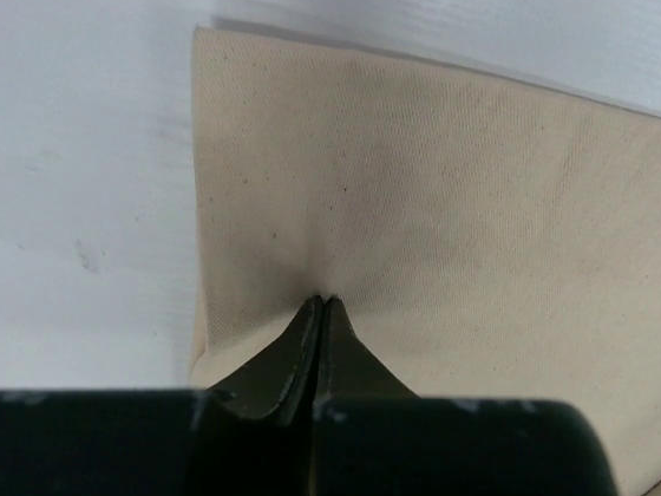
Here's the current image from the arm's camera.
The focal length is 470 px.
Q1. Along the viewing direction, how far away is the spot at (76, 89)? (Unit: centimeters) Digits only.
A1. 11.7

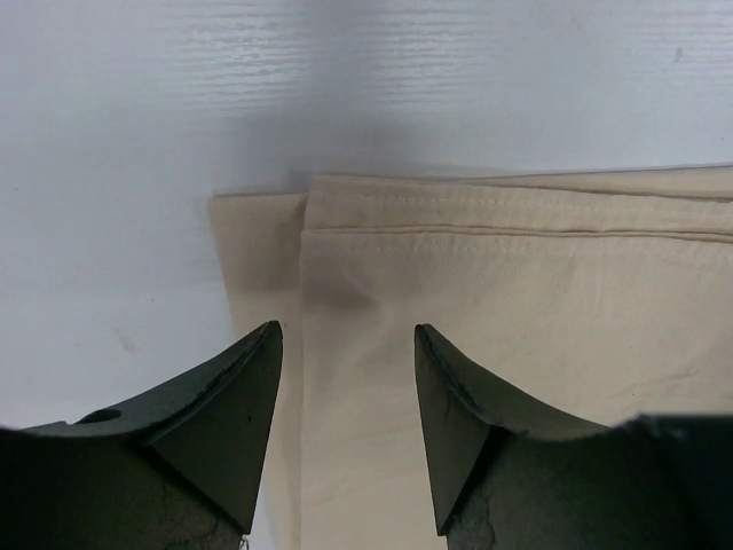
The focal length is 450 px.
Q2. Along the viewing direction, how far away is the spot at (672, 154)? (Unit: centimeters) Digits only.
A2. 15.5

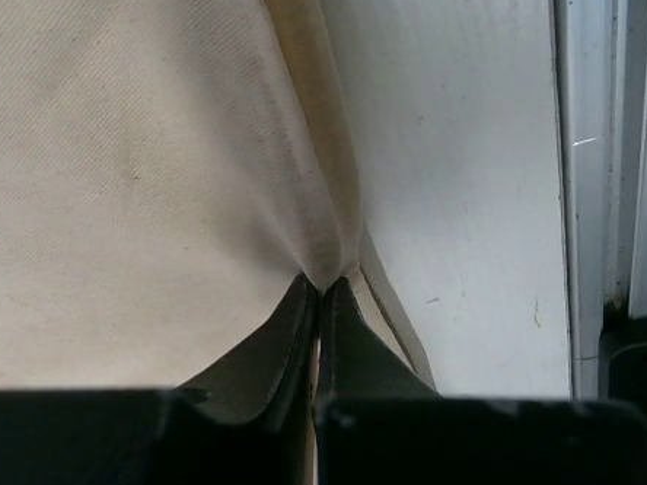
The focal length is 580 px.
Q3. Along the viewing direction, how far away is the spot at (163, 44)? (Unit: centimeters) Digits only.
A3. 11.5

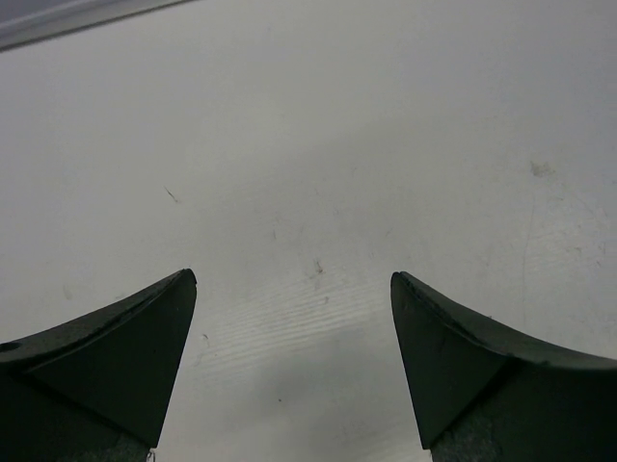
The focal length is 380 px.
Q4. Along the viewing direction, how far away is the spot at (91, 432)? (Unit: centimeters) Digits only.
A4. 7.9

